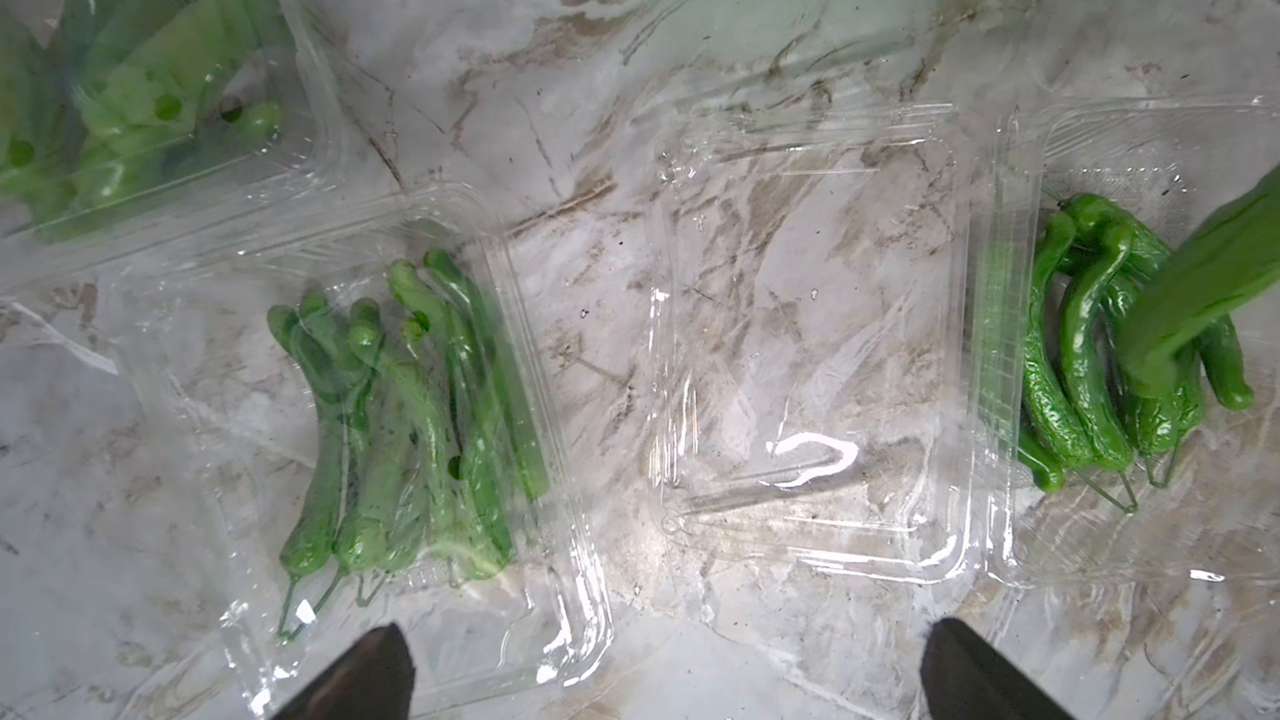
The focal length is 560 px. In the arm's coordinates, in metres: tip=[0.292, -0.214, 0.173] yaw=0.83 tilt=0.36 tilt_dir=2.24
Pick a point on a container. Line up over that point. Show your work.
Container: at (516, 631)
Going straight down, the gripper lands at: (650, 408)
Error right in the picture ≈ -0.065 m
Error up in the picture ≈ -0.101 m
Picture right, in the arm's axes = (cos(yaw), sin(yaw)) = (cos(0.83), sin(0.83)) = (0.675, 0.738)
Picture up, in the arm's axes = (-sin(yaw), cos(yaw)) = (-0.738, 0.675)
Move = error right × picture right + error up × picture up = -0.065 × (0.675, 0.738) + (-0.101) × (-0.738, 0.675) = (0.031, -0.116) m
Target = tip + move = (0.292, -0.214) + (0.031, -0.116) = (0.323, -0.330) m
Distance to move = √(0.031² + (-0.116)²) = 0.120 m
Lined up before moving (within 0.02 m)? 0.120 ≥ 0.02, so no
